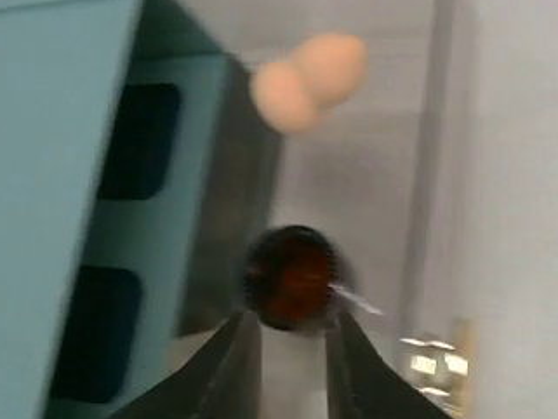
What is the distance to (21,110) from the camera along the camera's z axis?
331 mm

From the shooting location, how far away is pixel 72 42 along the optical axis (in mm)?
332

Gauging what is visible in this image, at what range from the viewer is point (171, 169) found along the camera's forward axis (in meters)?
0.371

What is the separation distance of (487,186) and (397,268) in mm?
69

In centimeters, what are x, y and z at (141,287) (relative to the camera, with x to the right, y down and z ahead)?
(-7.0, 4.0, 35.5)

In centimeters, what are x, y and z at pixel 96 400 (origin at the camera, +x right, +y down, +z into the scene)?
(-9.1, 9.5, 34.4)

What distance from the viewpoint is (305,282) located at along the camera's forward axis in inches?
12.17

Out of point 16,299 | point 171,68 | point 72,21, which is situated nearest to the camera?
point 16,299

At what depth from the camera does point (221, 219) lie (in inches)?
14.69

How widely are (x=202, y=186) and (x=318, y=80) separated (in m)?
0.083

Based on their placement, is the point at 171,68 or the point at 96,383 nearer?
the point at 96,383

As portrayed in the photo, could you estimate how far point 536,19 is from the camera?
408 millimetres

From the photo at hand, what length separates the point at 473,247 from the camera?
37.9 centimetres

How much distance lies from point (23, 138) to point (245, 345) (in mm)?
226

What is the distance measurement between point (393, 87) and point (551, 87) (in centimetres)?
9.6

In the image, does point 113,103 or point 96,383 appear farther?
point 96,383

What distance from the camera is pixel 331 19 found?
47.3cm

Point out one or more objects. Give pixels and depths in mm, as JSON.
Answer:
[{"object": "pot", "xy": [291, 279], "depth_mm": 312}, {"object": "sponge", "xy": [310, 80], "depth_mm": 328}]
